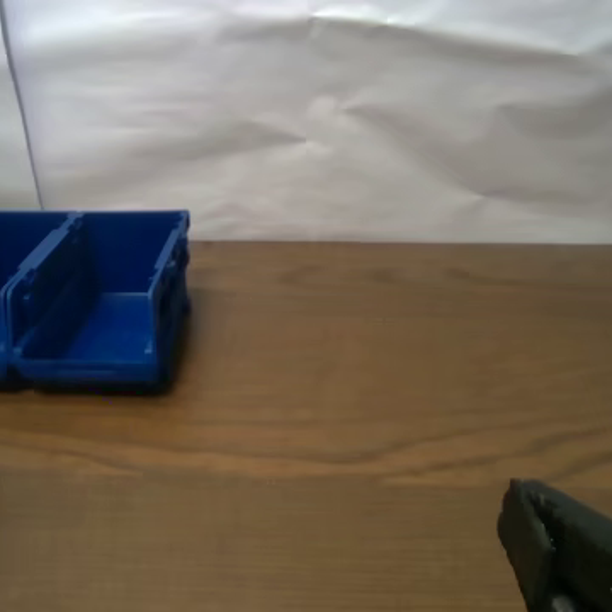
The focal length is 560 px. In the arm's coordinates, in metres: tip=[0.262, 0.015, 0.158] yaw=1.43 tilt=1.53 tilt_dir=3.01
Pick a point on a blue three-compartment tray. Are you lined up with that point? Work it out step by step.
Blue three-compartment tray: pixel (34, 298)
Where the gripper would land if lowered vertically: below the picture
Gap right in the picture ~ -0.157 m
Gap up in the picture ~ 0.260 m
Picture right, in the arm's axes = (cos(yaw), sin(yaw)) = (cos(1.43), sin(1.43)) = (0.140, 0.990)
Picture up, in the arm's axes = (-sin(yaw), cos(yaw)) = (-0.990, 0.140)
Move = gap right * picture right + gap up * picture up = -0.157 * (0.140, 0.990) + 0.260 * (-0.990, 0.140) = (-0.279, -0.119) m
Goal = tip + move = (0.262, 0.015) + (-0.279, -0.119) = (-0.017, -0.104) m
Distance to move = sqrt((-0.279)**2 + (-0.119)**2) = 0.303 m
Lined up (within 0.02 m)? 0.303 >= 0.02, so no
